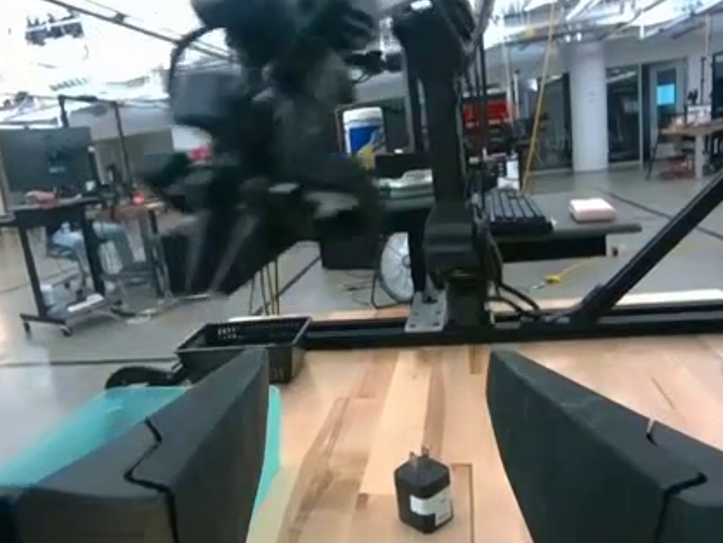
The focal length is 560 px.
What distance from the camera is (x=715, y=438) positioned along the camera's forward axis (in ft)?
1.58

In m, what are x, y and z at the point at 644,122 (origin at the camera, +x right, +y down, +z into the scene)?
(2.302, -1.220, 4.715)

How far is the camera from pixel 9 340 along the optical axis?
3.42m

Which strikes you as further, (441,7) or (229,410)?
(441,7)

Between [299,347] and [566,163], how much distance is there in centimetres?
460.2

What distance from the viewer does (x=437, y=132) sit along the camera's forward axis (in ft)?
2.18

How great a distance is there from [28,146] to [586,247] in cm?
377.9

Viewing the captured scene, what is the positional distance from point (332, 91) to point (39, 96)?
5277 mm

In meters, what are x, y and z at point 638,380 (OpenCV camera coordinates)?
(0.283, 0.112, 0.589)

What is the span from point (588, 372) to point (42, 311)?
12.845 feet

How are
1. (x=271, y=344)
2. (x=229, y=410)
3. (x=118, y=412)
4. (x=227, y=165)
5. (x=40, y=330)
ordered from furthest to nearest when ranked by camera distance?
(x=40, y=330) > (x=271, y=344) > (x=118, y=412) > (x=227, y=165) > (x=229, y=410)

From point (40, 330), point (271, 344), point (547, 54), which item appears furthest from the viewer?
point (547, 54)

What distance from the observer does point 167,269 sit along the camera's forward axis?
12.661ft

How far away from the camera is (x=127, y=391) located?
0.53 meters

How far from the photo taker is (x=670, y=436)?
7.2 centimetres

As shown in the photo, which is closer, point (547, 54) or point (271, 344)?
point (271, 344)

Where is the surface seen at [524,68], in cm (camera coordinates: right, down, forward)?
(134.0, -168.1, 473.1)

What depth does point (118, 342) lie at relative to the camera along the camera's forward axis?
3176mm

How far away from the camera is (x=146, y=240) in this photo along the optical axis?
12.865ft

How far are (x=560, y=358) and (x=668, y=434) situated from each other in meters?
0.63

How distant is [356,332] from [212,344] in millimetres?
197

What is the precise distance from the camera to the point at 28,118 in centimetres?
474.8

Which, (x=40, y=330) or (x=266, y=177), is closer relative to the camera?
(x=266, y=177)
